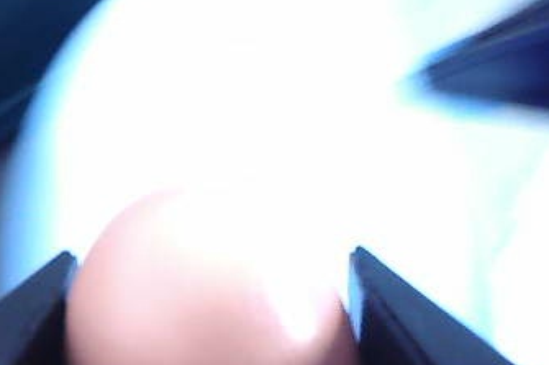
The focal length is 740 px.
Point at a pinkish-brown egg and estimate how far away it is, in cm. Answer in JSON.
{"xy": [215, 360], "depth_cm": 8.8}
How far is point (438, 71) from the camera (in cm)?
32.4
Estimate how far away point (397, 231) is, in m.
0.37
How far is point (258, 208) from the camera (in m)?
0.10
